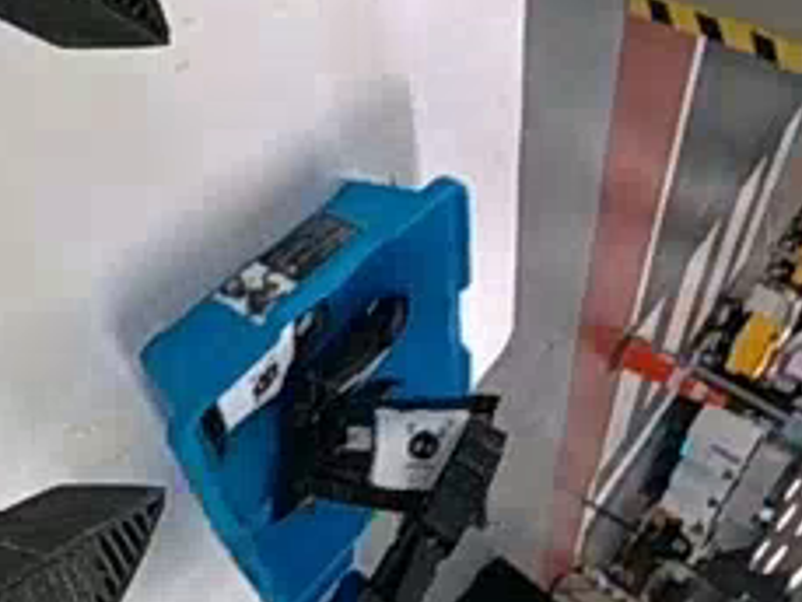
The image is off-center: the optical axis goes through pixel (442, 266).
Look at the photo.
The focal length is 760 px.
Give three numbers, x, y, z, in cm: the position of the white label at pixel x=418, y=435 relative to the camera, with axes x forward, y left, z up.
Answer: (50.0, 1.6, -11.2)
